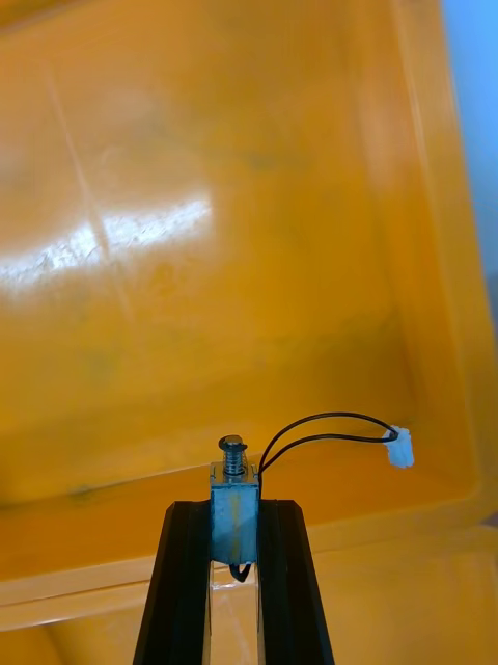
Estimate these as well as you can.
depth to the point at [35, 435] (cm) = 26.9
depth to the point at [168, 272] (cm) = 23.5
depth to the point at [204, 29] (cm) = 20.3
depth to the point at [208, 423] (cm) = 25.7
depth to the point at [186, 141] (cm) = 21.7
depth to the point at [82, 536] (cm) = 23.8
